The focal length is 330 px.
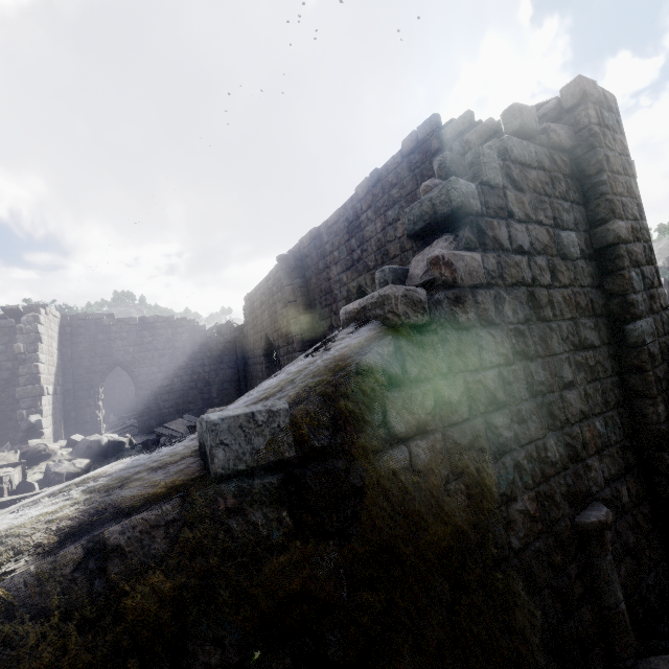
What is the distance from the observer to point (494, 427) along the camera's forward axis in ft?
10.5

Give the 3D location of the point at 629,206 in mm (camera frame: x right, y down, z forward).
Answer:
(4476, -1941, 5070)

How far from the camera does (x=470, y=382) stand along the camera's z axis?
3148mm

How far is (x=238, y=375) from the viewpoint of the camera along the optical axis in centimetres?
2131

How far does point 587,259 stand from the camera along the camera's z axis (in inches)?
187

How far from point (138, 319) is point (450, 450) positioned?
20.5 meters

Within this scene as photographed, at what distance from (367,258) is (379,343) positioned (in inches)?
293

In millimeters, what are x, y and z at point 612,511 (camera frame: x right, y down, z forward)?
(3354, 2142, 4043)

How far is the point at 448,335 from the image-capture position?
3111mm

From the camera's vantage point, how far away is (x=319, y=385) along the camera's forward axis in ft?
7.88

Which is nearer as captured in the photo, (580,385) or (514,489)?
(514,489)

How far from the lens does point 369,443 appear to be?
8.00ft

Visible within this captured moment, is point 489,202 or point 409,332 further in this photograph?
point 489,202

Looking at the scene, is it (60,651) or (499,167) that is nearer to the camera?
(60,651)

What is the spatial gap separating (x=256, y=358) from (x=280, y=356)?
11.7 feet

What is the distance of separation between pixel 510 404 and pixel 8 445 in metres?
15.4

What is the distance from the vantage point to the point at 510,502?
3.12 metres

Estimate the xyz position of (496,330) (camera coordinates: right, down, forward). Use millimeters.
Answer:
(1689, -38, 3498)

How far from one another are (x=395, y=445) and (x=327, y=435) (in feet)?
1.95

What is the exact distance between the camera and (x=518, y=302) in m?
3.78

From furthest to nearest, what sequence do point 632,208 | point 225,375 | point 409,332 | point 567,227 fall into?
1. point 225,375
2. point 632,208
3. point 567,227
4. point 409,332

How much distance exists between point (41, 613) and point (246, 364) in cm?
1988

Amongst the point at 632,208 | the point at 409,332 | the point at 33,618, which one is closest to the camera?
the point at 33,618
